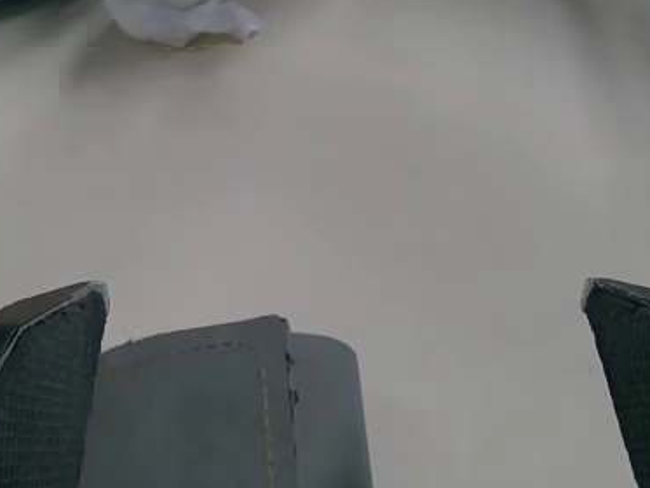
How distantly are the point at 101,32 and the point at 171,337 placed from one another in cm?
16.8

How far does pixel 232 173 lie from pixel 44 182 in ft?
0.20

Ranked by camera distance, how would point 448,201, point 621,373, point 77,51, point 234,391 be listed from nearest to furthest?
point 621,373
point 234,391
point 448,201
point 77,51

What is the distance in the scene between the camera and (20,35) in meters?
0.27

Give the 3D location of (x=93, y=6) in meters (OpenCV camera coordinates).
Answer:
(-0.096, -0.098, 0.277)

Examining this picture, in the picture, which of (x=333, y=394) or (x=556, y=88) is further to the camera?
(x=556, y=88)

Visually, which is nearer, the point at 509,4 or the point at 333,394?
the point at 333,394

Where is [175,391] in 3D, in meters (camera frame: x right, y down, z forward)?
(-0.031, 0.030, 0.140)

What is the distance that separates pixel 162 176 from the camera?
8.72 inches

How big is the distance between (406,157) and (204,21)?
0.335 ft

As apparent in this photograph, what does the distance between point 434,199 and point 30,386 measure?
15.8 centimetres

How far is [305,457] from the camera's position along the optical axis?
0.13m

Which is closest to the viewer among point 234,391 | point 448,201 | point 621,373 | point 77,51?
point 621,373

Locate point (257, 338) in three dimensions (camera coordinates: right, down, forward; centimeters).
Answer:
(-1.4, 2.0, 14.5)

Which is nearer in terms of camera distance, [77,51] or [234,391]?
[234,391]

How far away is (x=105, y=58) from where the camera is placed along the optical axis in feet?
0.84

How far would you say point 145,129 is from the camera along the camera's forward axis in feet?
0.77

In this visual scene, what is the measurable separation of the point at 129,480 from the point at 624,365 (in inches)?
3.58

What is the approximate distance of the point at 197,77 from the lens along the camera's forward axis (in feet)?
0.82

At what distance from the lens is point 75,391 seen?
8.6 cm

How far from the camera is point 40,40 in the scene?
0.26m

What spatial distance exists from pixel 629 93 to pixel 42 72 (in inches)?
8.33

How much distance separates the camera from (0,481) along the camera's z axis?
64 mm
